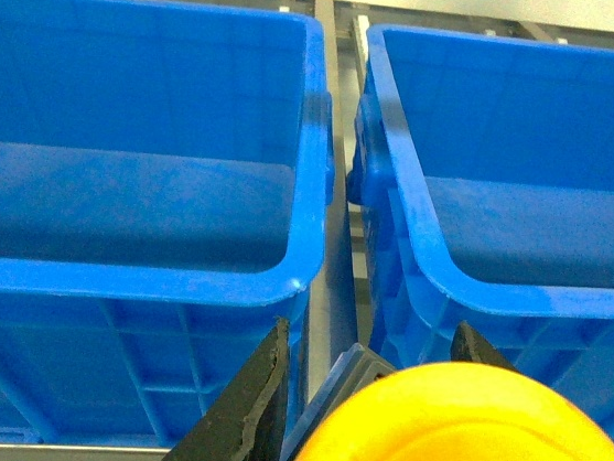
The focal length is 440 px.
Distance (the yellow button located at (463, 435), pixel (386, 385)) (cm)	1.3
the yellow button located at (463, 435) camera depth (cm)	6.3
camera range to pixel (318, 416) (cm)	9.2
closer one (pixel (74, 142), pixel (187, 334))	pixel (187, 334)
